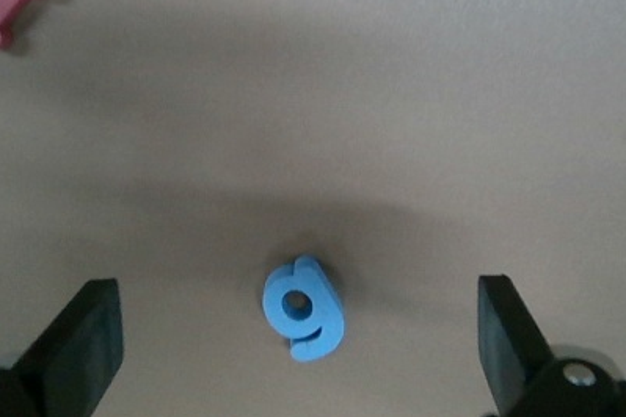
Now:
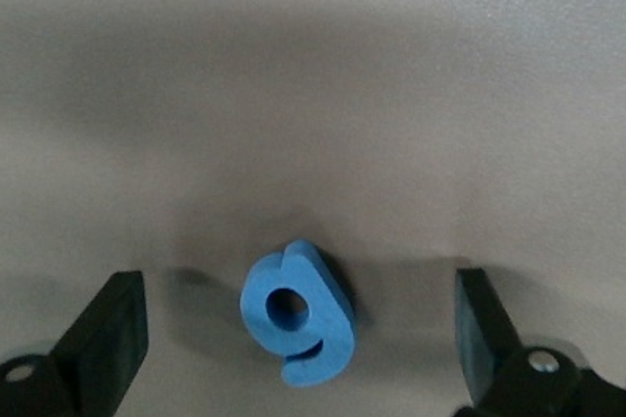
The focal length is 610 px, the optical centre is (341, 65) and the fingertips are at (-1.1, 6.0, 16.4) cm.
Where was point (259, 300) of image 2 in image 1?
[277, 298]
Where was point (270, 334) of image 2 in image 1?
[283, 323]
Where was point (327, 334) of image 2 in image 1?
[324, 323]
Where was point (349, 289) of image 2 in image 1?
[342, 288]
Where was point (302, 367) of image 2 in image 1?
[305, 346]
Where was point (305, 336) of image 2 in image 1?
[309, 324]
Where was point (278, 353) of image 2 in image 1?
[288, 336]
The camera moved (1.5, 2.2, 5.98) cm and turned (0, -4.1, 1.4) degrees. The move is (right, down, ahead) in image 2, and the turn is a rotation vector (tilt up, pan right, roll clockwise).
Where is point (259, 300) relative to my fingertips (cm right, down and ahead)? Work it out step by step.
In image 1: (277, 298)
Lens distortion: small
With the camera's turn undone = (277, 298) rotated by (0, 4.1, -1.4) degrees = (327, 298)
Disparity in x = 327 - 259 = 68 px
Pixels from centre = 327 - 341 = -14 px
Depth = (focal length * move right - pixels from centre * move ahead) / disparity = (610 * 1.5 - (-14) * 5.98) / 68 = (915 - (-83.72)) / 68 = 998.72 / 68 = 14.7 cm
Right of the camera = (x - centre x) * depth / focal length = (259 - 341) * 14.7 / 610 = -2.0 cm
Down from the camera = (y - centre y) * depth / focal length = (300 - 65) * 14.7 / 610 = 5.7 cm
Offset = (right, down, depth) - fingertips = (-2.0, 5.7, 14.7) - (-1.1, 6.0, 16.4) = (-0.9, -0.3, -1.7) cm
Between the fingers? yes
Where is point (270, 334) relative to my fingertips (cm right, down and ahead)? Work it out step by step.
In image 1: (283, 323)
Lens distortion: small
With the camera's turn undone = (283, 323) rotated by (0, 4.1, -1.4) degrees = (333, 323)
Disparity in x = 333 - 270 = 63 px
Pixels from centre = 333 - 341 = -8 px
Depth = (focal length * move right - pixels from centre * move ahead) / disparity = (610 * 1.5 - (-8) * 5.98) / 63 = (915 - (-47.84)) / 63 = 962.84 / 63 = 15.3 cm
Right of the camera = (x - centre x) * depth / focal length = (270 - 341) * 15.3 / 610 = -1.8 cm
Down from the camera = (y - centre y) * depth / focal length = (334 - 65) * 15.3 / 610 = 6.7 cm
Offset = (right, down, depth) - fingertips = (-1.8, 6.7, 15.3) - (-1.1, 6.0, 16.4) = (-0.7, 0.7, -1.1) cm
Between the fingers? yes
